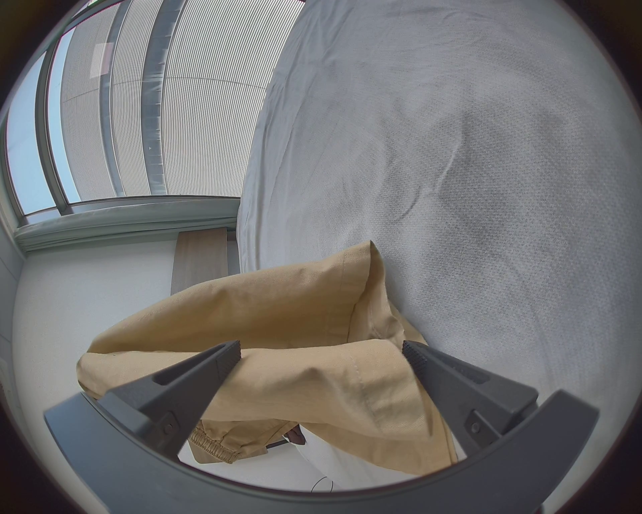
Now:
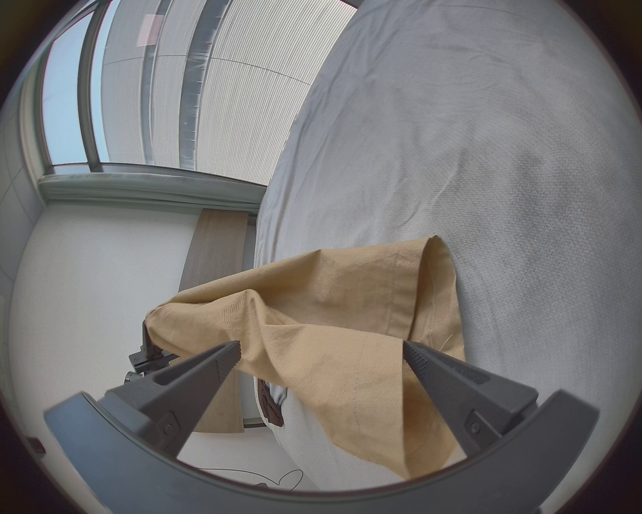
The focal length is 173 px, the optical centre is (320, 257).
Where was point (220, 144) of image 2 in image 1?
[186, 163]
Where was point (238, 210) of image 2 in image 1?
[215, 228]
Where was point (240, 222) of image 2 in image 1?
[219, 239]
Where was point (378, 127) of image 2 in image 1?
[349, 109]
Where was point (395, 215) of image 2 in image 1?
[390, 206]
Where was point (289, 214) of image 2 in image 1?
[266, 223]
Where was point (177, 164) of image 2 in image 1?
[147, 191]
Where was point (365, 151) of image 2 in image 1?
[339, 137]
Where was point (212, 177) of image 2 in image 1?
[183, 198]
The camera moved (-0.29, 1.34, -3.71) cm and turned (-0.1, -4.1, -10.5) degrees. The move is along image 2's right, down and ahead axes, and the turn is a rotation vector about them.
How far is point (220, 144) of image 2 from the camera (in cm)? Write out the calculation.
Same point in image 1: (186, 163)
Lens distortion: too large to triangulate
Depth ≈ 94.5 cm
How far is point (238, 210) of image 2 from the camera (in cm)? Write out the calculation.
Same point in image 1: (215, 228)
Lens distortion: too large to triangulate
Depth ≈ 132.7 cm
